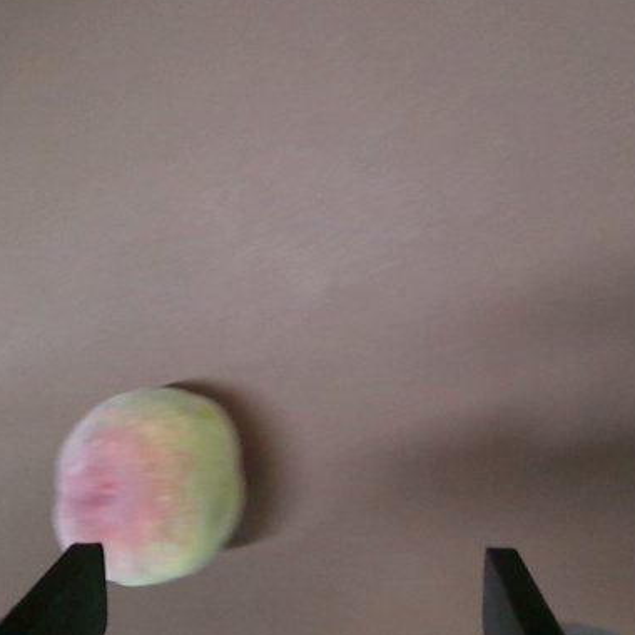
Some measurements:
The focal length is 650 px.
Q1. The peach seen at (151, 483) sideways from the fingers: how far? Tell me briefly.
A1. For the peach seen at (151, 483): 2.4 inches to the left.

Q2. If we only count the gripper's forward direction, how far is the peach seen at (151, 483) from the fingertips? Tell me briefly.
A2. Looks like 3.0 inches.

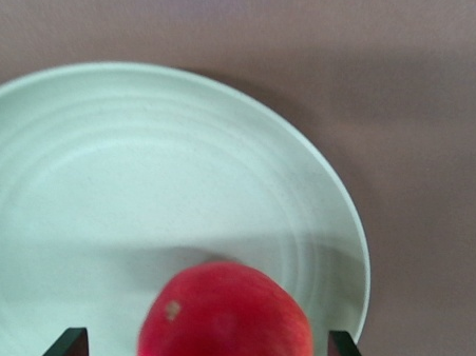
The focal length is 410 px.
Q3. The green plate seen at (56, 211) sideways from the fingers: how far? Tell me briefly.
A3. For the green plate seen at (56, 211): 3.2 inches to the left.

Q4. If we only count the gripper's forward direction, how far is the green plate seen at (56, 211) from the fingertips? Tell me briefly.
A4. Looks like 1.9 inches.

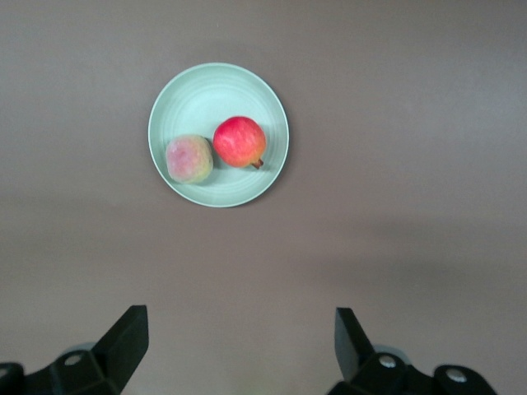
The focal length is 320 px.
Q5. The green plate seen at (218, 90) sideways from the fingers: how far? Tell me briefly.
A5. For the green plate seen at (218, 90): 2.4 inches to the left.

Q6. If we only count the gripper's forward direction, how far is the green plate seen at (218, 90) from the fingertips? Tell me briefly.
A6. Looks like 14.9 inches.

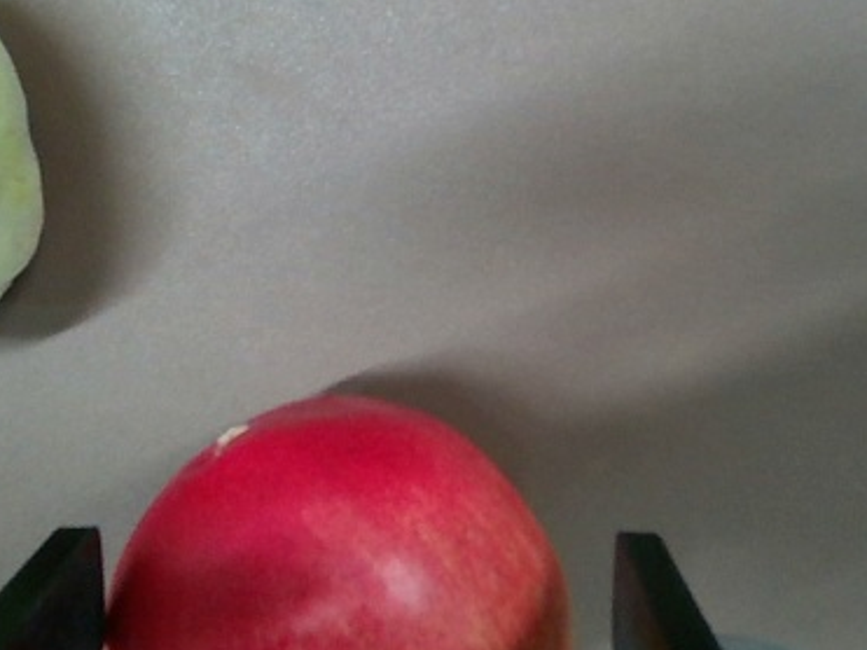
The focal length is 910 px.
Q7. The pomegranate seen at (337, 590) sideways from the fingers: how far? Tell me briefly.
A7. For the pomegranate seen at (337, 590): 0.1 inches to the left.

